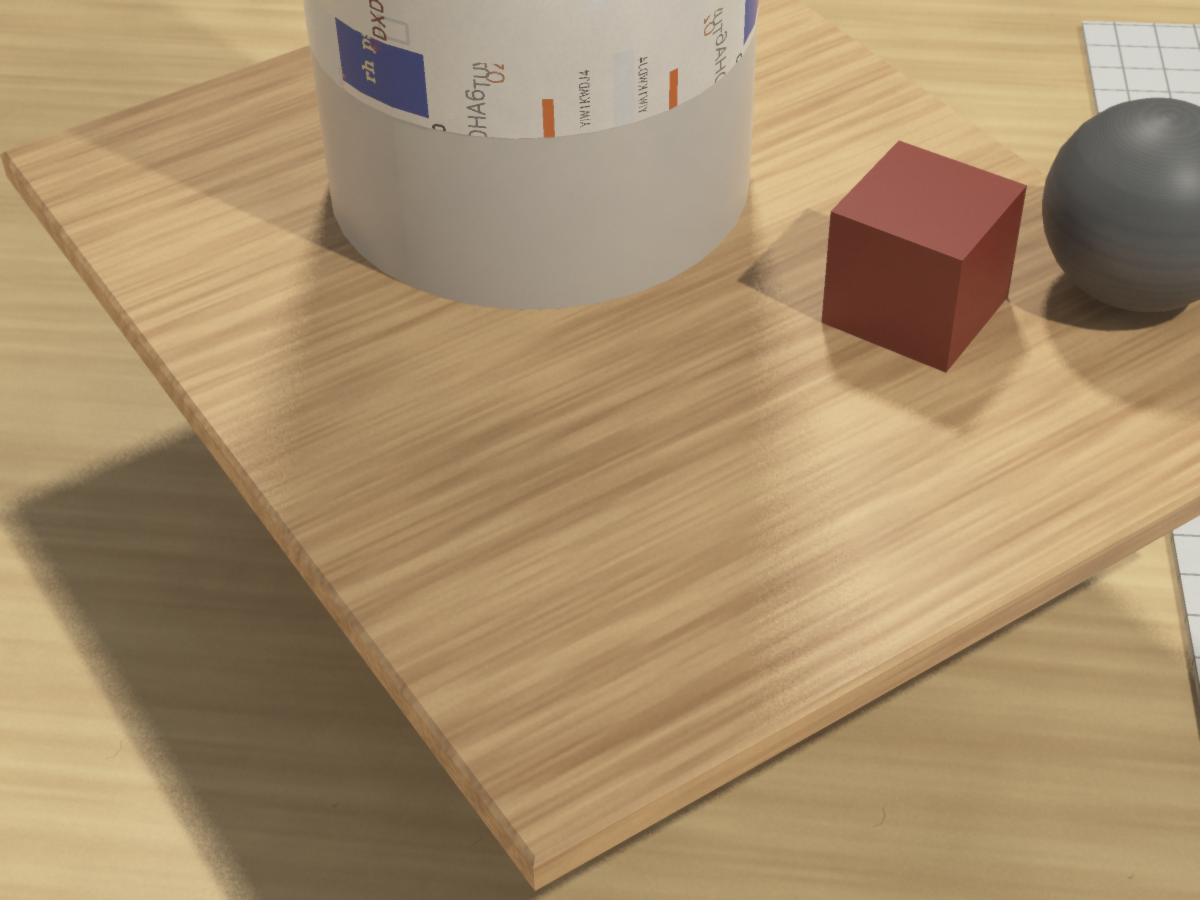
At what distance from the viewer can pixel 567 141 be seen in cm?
34.7

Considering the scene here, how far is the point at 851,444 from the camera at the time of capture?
0.345 meters

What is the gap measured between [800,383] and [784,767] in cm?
7.9

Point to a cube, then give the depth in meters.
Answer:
(921, 254), 0.344 meters

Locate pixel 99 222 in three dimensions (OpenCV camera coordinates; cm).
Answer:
(-10.3, -4.7, 39.6)

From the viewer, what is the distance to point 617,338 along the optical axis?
367 mm

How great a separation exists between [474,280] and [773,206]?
67 mm

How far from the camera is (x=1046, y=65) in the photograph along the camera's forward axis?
559 millimetres

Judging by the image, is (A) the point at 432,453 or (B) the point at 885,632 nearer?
(B) the point at 885,632

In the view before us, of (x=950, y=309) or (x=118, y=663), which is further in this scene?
(x=118, y=663)

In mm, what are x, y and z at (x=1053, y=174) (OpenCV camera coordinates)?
(84, -51, 358)

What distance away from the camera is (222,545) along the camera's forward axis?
427 mm

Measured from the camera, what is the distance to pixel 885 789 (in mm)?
377

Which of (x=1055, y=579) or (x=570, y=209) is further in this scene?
(x=570, y=209)

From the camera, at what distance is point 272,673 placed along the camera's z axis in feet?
1.314

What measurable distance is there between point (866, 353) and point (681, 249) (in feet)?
0.140

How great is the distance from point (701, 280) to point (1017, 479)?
0.077m

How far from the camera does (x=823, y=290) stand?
376mm
